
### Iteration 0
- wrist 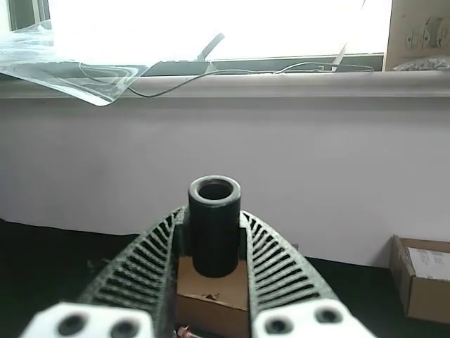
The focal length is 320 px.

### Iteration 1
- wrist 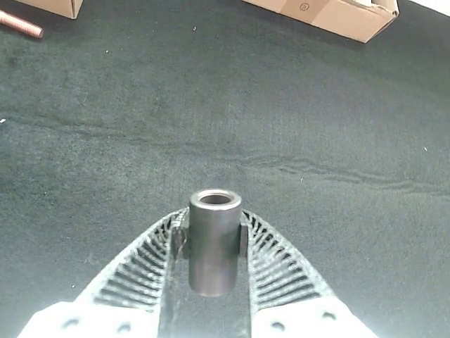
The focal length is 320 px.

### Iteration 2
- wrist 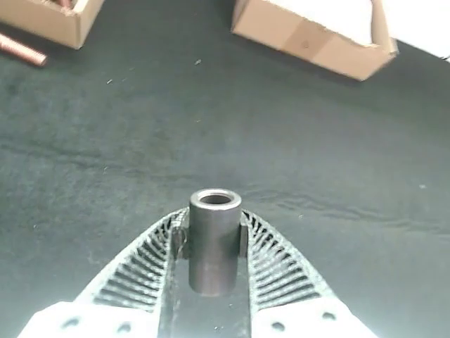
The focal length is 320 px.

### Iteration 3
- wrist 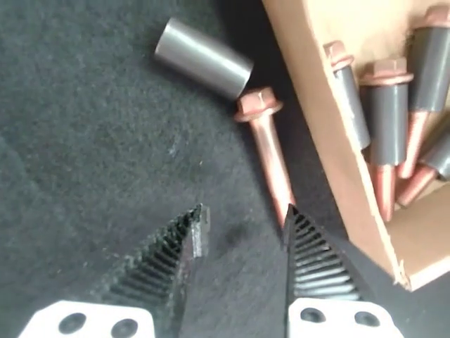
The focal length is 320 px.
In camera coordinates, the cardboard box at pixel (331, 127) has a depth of 12.1 cm.
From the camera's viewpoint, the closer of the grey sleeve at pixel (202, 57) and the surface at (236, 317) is the grey sleeve at pixel (202, 57).
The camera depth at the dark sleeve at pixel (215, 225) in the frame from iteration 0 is 11.9 cm.
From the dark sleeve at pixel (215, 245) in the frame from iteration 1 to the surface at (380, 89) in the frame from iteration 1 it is 34.8 cm.
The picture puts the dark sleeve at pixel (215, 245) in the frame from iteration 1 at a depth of 11.7 cm.
